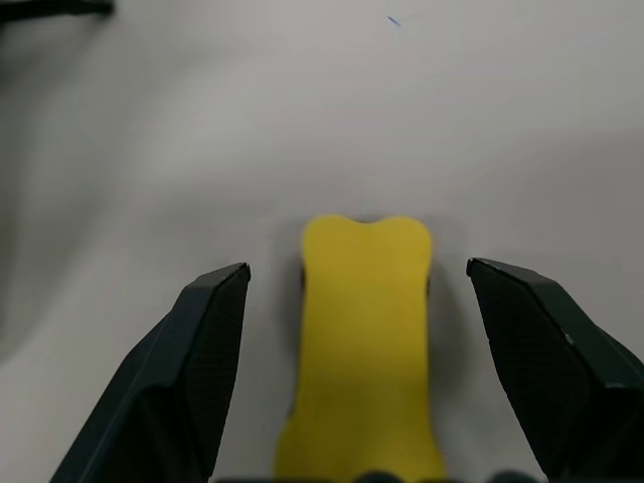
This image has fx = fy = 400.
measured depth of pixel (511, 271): 3.4 inches
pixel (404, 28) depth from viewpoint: 6.7 inches
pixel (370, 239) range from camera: 4.4 inches
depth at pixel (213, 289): 3.1 inches
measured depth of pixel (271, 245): 5.0 inches
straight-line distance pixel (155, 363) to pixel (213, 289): 0.7 inches
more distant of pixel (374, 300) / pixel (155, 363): Pixel (374, 300)
